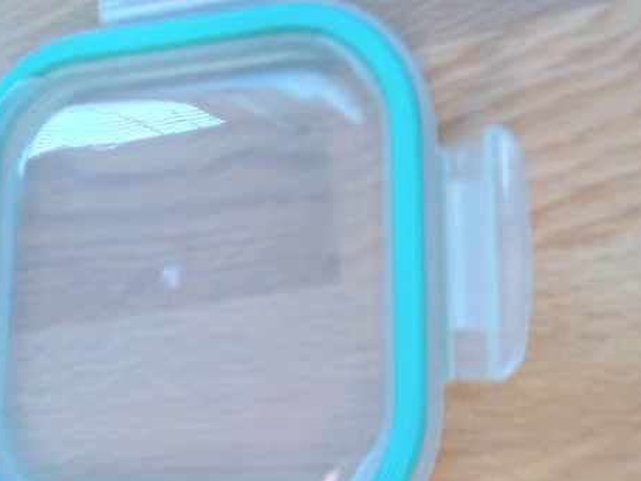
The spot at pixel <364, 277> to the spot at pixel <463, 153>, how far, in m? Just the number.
0.036
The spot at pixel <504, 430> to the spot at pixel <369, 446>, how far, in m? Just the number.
0.030
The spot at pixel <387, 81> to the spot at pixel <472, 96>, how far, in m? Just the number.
0.020
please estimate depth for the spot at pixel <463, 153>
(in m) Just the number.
0.188
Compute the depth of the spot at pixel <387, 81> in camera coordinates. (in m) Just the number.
0.190
